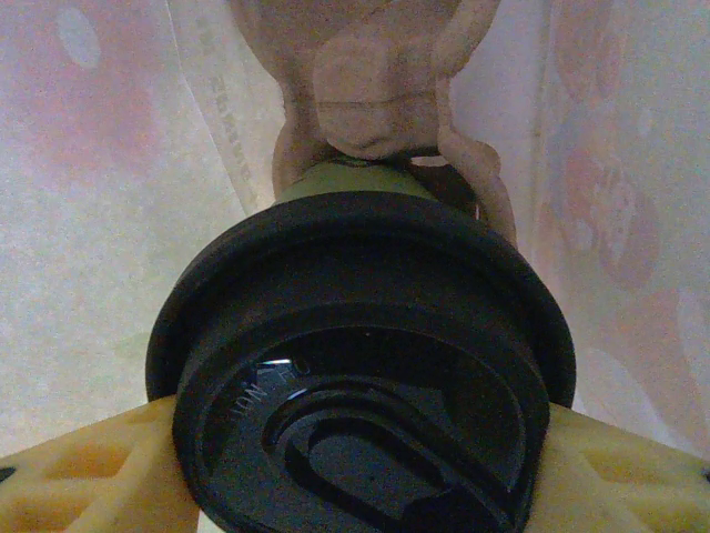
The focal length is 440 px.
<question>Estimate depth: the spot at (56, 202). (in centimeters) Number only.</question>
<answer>22.1</answer>
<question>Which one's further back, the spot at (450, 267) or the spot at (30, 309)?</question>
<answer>spot at (30, 309)</answer>
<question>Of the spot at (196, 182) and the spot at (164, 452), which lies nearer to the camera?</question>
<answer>spot at (164, 452)</answer>
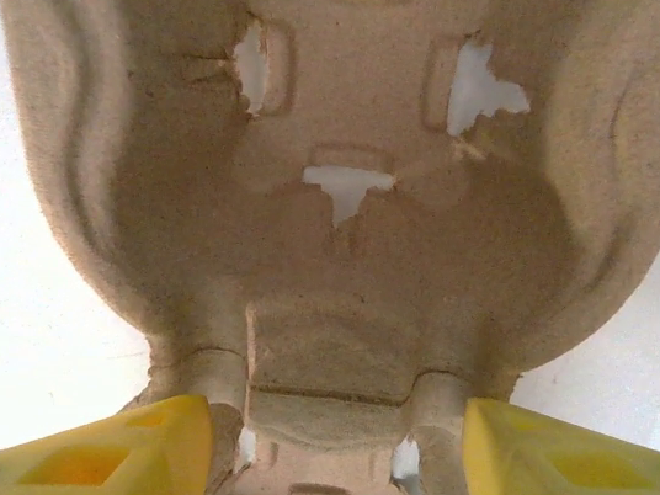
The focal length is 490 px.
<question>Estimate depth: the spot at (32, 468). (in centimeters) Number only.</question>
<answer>6.5</answer>
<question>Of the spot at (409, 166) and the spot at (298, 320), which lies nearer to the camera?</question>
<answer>spot at (298, 320)</answer>
